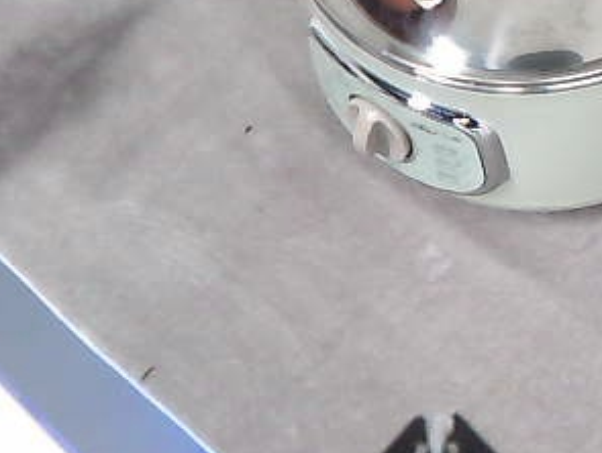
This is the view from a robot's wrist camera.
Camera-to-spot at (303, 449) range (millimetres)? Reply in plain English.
The spot at (303, 449) sits 480 mm from the camera.
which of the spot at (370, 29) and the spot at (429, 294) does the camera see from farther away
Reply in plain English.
Comparing how far the spot at (370, 29) and the spot at (429, 294) are from the camera, the farther is the spot at (429, 294).
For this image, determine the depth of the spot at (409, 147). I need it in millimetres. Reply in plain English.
The distance from the camera to the spot at (409, 147) is 446 mm.
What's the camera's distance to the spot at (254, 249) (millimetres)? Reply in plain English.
Along the camera's viewing axis, the spot at (254, 249) is 538 mm out.
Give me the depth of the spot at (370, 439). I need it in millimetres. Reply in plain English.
Relative to the camera, the spot at (370, 439) sits at a depth of 473 mm.
